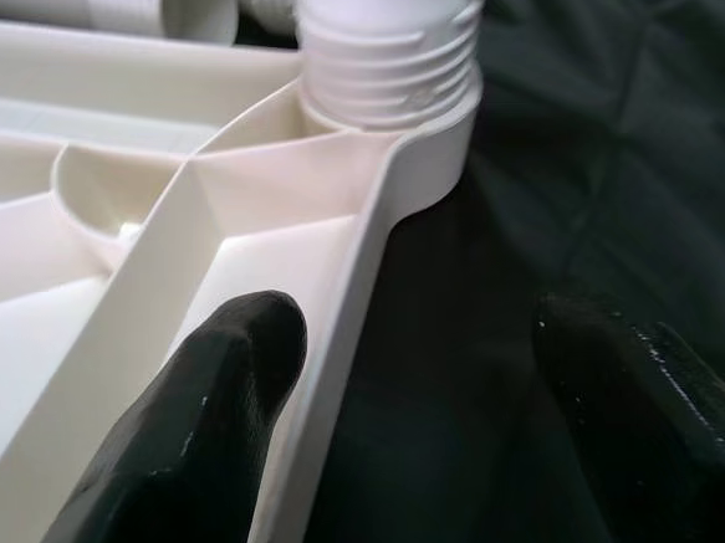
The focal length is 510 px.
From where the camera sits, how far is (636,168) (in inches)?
7.02

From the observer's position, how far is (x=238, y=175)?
6.12 inches

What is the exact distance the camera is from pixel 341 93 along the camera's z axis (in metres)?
0.144

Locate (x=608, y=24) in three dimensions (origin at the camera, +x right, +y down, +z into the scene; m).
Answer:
(0.116, -0.116, 0.233)

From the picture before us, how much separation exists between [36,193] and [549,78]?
0.198 m

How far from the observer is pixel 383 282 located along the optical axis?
152 millimetres

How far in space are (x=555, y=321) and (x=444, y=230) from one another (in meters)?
0.075

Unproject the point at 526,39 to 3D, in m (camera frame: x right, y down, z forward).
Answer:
(0.075, -0.106, 0.228)

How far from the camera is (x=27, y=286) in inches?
6.35

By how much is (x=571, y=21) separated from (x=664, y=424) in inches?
9.08

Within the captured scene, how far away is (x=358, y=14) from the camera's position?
128 mm

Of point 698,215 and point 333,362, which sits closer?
point 333,362

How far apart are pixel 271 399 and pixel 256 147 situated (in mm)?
90

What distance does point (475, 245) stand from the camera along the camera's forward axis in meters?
0.157

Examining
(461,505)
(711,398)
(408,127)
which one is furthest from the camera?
(408,127)

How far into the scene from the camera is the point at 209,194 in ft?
0.522

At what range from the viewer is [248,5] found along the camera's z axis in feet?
0.792

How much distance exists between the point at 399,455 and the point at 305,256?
70mm

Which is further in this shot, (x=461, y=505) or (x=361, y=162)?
(x=361, y=162)

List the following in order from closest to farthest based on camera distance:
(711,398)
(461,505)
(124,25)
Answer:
(711,398)
(461,505)
(124,25)

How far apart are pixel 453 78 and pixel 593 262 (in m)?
0.070

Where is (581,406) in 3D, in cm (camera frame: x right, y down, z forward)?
(3.5, 2.2, 8.0)
